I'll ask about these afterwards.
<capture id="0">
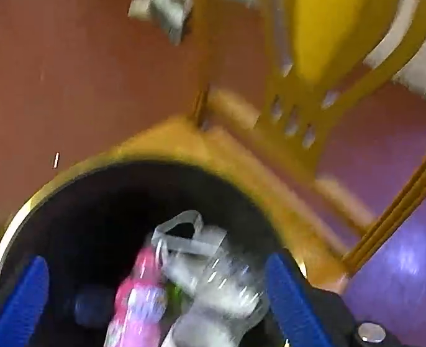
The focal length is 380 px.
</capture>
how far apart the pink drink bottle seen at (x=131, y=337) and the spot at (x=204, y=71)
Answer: 16.2 in.
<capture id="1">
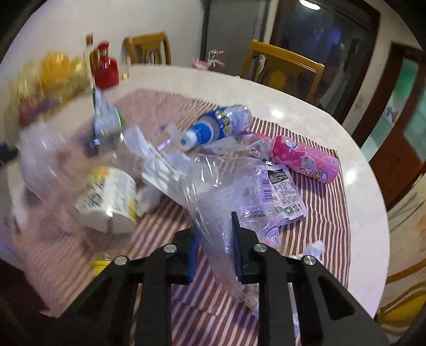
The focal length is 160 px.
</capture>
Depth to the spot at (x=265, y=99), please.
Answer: 18.5 in.
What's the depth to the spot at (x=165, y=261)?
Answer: 2.6 in.
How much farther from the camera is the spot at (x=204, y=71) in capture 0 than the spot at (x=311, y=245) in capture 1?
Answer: 16.1 in.
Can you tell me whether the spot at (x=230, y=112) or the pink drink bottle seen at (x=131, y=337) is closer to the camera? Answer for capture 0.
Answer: The pink drink bottle seen at (x=131, y=337).
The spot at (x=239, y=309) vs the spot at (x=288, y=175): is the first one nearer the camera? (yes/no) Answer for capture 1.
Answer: Yes.
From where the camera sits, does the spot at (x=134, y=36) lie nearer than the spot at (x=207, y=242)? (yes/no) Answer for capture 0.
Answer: No.
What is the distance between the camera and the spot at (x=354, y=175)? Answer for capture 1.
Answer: 11.7 in.
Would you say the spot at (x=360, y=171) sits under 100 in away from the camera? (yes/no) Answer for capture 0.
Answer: Yes.
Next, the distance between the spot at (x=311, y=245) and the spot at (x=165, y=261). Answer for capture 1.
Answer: 7.9 in.
